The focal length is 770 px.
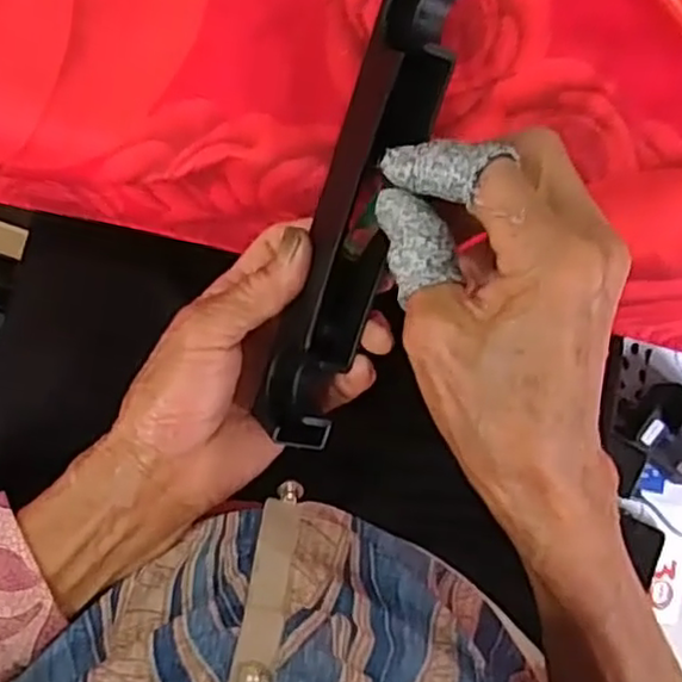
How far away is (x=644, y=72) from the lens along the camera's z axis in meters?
0.351

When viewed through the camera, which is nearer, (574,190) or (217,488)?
(574,190)

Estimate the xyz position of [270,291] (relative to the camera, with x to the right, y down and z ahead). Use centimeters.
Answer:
(-2.9, -2.0, 30.9)

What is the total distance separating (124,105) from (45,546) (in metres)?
0.181

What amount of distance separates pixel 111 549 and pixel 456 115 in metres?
0.229

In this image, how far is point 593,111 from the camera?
34.4cm

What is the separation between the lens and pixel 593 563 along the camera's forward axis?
269 millimetres

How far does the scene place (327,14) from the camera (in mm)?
325

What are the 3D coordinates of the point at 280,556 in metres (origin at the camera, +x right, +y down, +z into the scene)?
(-0.025, 0.089, 0.313)

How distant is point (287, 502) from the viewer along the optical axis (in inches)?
13.16

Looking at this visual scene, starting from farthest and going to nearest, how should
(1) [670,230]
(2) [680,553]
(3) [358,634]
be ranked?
1. (2) [680,553]
2. (1) [670,230]
3. (3) [358,634]

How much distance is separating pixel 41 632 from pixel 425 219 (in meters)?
0.216

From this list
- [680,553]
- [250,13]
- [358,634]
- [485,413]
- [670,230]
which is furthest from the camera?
[680,553]

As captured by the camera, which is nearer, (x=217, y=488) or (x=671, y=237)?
(x=217, y=488)

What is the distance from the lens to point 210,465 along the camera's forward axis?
1.022ft

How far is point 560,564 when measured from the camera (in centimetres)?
26.3

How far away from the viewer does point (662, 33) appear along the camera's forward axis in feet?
1.152

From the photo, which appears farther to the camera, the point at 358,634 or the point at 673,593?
the point at 673,593

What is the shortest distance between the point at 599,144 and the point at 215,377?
0.630 ft

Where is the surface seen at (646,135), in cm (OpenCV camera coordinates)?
(13.1, -8.8, 35.2)

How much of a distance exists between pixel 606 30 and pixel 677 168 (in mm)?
67

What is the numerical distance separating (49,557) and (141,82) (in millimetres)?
195

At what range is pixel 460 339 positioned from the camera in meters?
0.250
